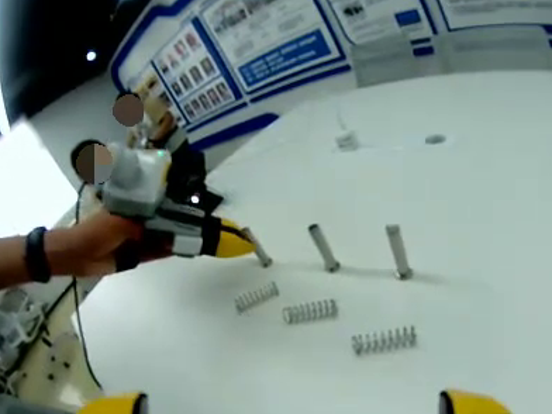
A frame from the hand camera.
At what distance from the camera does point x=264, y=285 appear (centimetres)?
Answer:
33.9 cm.
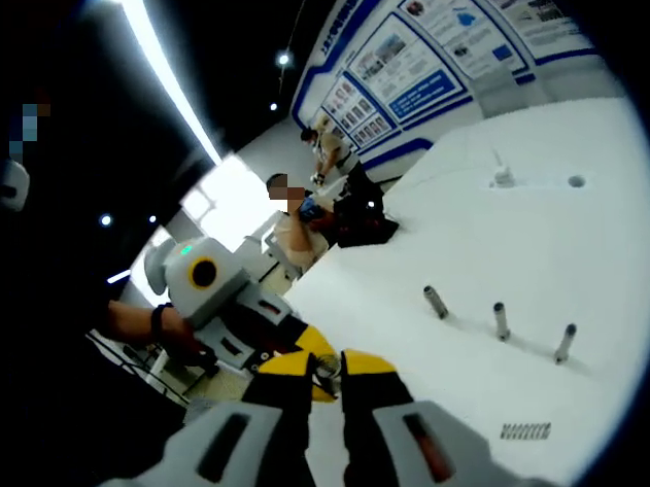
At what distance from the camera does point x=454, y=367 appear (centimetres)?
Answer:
17.8 cm.
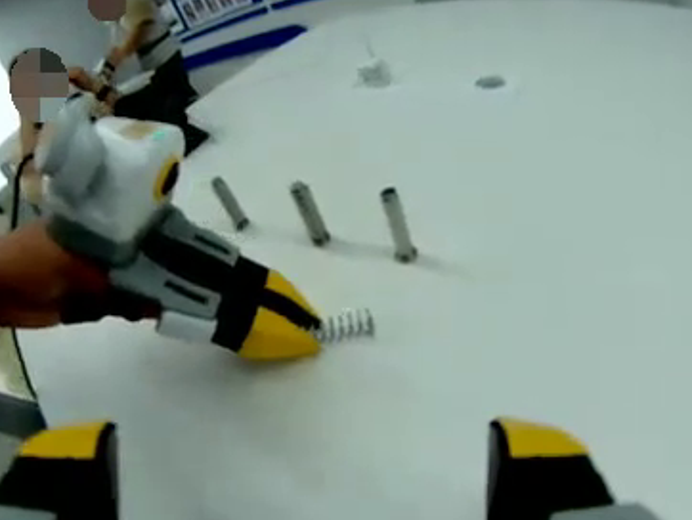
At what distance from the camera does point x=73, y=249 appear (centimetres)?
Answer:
18.0 cm.
